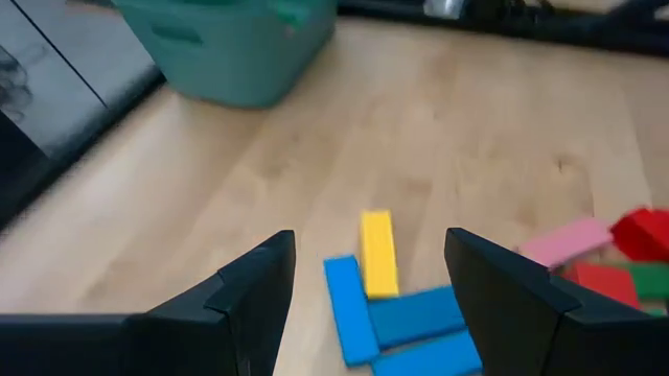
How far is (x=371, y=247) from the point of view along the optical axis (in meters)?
0.264

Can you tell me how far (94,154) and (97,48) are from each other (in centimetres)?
242.0

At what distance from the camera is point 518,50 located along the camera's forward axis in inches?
17.66

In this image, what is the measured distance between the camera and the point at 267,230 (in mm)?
293

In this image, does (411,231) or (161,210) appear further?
(161,210)

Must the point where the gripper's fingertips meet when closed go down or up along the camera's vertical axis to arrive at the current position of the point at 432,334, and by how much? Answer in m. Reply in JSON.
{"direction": "down", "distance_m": 0.077}

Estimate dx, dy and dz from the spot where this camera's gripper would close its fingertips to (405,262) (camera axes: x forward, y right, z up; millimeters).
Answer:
(161, 44, -37)

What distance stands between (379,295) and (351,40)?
37.3cm

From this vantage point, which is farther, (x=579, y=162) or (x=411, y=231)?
(x=579, y=162)

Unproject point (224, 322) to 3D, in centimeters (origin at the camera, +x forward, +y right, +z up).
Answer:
(5.6, -1.9, -2.2)

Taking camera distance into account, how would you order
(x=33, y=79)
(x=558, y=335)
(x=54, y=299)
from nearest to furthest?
(x=558, y=335), (x=54, y=299), (x=33, y=79)

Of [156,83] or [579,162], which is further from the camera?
[156,83]

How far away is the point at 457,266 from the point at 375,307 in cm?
15.0

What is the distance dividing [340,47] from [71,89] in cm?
214.9

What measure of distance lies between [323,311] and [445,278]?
97 millimetres

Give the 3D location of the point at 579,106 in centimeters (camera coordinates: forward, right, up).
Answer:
(37.8, 27.3, 9.7)

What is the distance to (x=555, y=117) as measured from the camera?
1.204ft

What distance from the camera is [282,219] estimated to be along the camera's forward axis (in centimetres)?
29.9

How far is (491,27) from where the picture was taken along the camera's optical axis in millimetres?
465

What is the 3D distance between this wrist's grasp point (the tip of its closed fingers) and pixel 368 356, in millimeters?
138

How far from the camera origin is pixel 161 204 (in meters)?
0.313

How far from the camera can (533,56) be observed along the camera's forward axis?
43.9 centimetres

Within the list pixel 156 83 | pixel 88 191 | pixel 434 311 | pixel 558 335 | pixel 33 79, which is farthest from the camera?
pixel 33 79

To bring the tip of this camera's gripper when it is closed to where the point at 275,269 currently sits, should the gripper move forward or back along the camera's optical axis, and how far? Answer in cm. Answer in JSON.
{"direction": "back", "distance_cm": 2.8}

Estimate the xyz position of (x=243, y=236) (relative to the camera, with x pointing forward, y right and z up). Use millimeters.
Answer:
(290, -81, -38)

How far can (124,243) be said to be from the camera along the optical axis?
0.946ft

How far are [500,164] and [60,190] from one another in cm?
43.0
